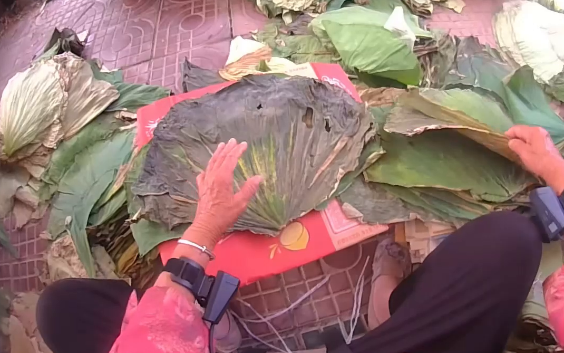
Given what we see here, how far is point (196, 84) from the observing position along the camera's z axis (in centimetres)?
87.7

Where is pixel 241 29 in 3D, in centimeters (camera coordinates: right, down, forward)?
(-16.0, -50.0, 104.5)

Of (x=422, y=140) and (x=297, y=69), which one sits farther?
(x=297, y=69)

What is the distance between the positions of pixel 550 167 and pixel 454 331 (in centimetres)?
26.1

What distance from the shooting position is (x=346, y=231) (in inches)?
21.14

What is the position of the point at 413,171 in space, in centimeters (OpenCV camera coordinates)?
(22.8, -0.8, 53.3)

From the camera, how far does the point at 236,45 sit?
101.3 centimetres

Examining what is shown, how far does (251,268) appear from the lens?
0.504 meters

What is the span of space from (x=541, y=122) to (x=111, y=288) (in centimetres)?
124.8

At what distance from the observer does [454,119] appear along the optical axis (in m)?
0.469

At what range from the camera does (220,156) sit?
1.537ft

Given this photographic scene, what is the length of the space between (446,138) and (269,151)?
13.55 inches

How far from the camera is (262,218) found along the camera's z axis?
0.518 meters

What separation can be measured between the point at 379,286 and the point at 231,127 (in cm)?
44.2

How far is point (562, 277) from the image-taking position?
269mm

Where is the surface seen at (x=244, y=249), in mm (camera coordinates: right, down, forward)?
(-64, 118, 517)

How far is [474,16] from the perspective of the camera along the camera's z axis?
1.057 meters

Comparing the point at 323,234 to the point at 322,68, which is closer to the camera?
the point at 323,234

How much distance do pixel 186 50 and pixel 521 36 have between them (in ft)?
4.135

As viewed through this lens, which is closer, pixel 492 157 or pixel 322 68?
pixel 492 157

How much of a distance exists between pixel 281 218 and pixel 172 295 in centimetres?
21.9
